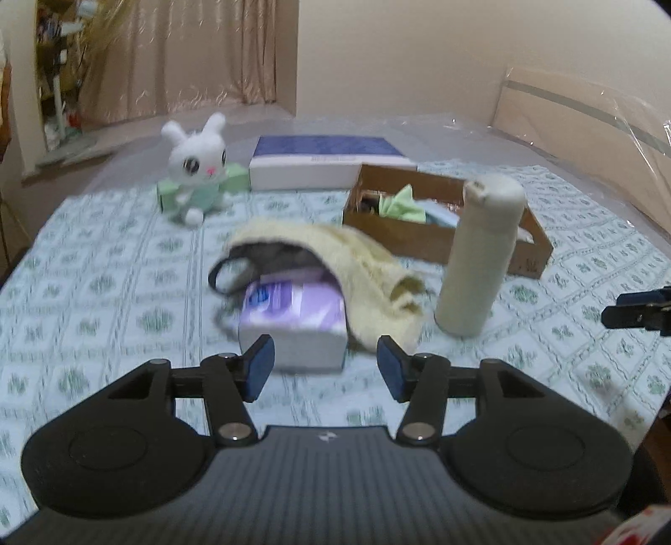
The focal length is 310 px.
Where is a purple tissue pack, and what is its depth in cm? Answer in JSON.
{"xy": [294, 323], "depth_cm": 26.2}
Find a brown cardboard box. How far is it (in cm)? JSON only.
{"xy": [424, 244], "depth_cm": 43.7}
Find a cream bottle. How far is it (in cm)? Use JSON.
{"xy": [483, 256], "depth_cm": 27.8}
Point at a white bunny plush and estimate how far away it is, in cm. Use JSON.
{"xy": [196, 164], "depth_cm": 45.7}
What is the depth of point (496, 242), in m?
0.266
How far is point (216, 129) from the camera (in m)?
0.488
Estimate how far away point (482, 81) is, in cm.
141.9
